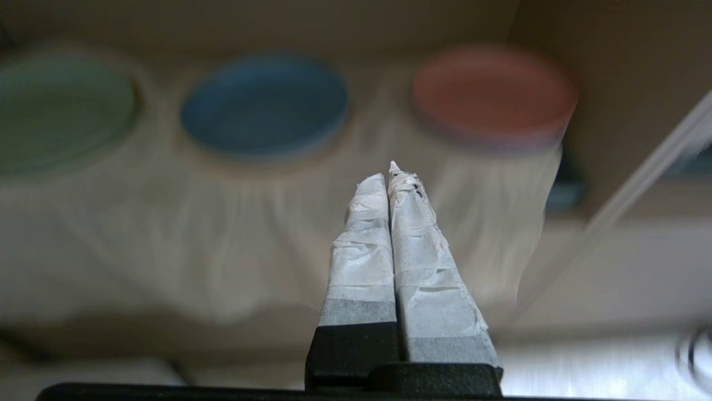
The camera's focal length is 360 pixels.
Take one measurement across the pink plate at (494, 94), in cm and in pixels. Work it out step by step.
Physical size ≈ 18.9 cm
Opposite edges: (413, 84), (575, 105)
Apparent size = √((575 − 413)² + (105 − 84)²) = 163 px
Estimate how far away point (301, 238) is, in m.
0.38
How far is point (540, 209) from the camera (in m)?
0.42
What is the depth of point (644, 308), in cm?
67.3
